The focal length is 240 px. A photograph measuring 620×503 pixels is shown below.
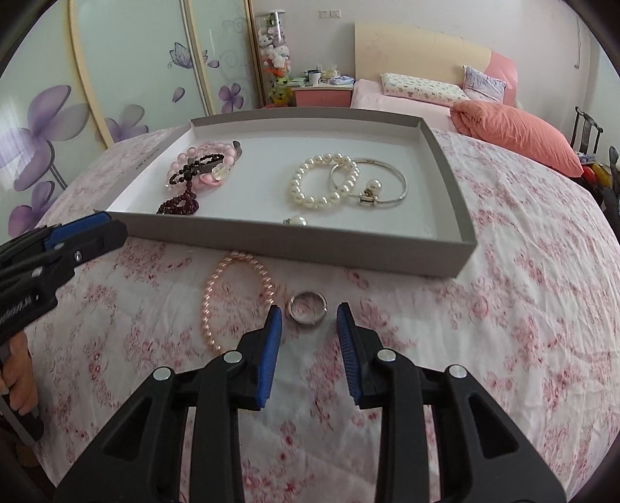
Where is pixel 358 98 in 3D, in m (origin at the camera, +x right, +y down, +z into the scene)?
(0.314, -0.991, 1.299)

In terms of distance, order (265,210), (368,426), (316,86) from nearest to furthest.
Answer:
1. (368,426)
2. (265,210)
3. (316,86)

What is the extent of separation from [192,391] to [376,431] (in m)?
0.086

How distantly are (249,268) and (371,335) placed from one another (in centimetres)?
9.4

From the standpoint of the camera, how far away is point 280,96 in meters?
1.748

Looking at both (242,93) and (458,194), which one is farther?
(242,93)

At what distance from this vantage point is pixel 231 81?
143.4 cm

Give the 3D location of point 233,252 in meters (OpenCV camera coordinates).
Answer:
(-0.053, 0.001, 0.161)

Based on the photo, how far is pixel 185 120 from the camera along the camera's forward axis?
115.3 centimetres

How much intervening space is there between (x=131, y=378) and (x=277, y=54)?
2.174 metres

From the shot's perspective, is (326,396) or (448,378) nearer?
(448,378)

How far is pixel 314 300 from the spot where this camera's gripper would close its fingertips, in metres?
0.011

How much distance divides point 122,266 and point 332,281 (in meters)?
0.182

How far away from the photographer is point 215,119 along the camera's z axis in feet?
0.956

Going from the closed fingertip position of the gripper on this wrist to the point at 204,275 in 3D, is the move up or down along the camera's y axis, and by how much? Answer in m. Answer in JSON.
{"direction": "up", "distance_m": 0.020}

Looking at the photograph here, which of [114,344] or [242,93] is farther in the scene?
[242,93]

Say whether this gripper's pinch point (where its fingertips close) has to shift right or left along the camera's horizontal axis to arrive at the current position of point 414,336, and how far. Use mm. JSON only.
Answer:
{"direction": "right", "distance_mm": 57}

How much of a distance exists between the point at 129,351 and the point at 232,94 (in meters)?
1.951

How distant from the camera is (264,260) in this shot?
158 mm

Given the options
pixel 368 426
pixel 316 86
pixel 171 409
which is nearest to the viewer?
pixel 171 409

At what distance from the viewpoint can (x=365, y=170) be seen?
0.215 metres

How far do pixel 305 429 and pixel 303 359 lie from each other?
3.8cm

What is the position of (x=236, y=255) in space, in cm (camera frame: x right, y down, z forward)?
(-5.0, 0.3, 15.9)

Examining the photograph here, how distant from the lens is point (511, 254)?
0.472 feet

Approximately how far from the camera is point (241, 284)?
14.8cm

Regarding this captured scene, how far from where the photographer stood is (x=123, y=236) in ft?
0.391

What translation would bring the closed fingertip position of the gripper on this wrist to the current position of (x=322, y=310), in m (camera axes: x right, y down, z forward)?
(0.006, -0.004, 0.001)
